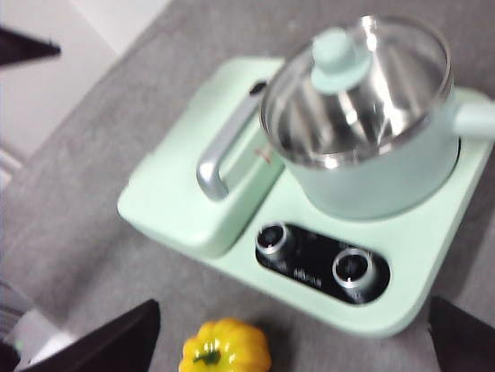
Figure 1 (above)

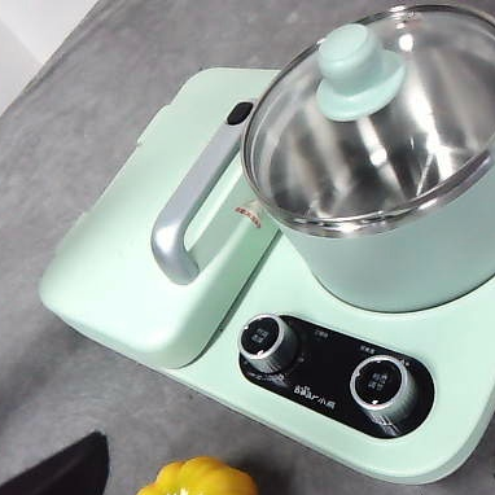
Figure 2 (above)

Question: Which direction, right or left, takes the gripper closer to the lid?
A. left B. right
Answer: B

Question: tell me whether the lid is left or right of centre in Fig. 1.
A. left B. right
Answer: B

